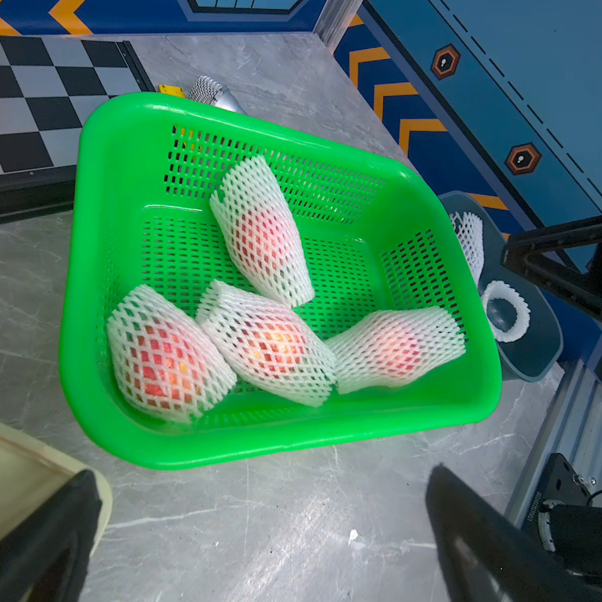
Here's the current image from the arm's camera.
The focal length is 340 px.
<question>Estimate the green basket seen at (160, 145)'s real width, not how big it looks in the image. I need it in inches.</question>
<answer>About 10.3 inches.</answer>
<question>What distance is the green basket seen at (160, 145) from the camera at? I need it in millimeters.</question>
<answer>The green basket seen at (160, 145) sits about 297 millimeters away.</answer>
